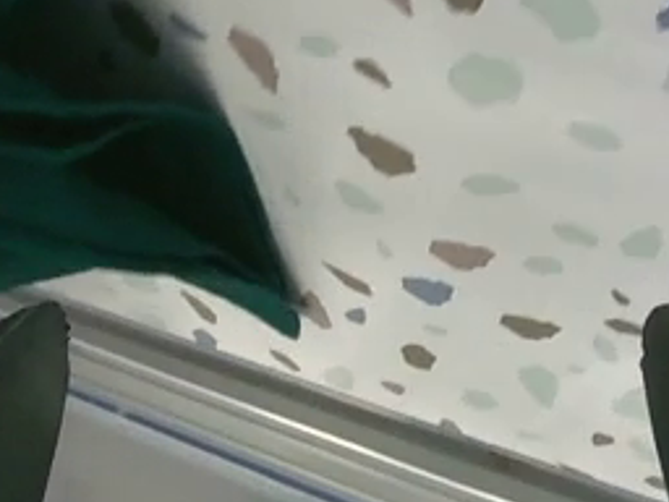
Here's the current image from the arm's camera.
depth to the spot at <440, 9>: 21.6 cm
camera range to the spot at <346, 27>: 23.5 cm
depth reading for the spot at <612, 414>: 30.6 cm
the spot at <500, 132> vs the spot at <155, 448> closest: the spot at <500, 132>
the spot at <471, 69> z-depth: 22.5 cm
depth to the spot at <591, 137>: 22.2 cm
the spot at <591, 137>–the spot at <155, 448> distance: 41.2 cm
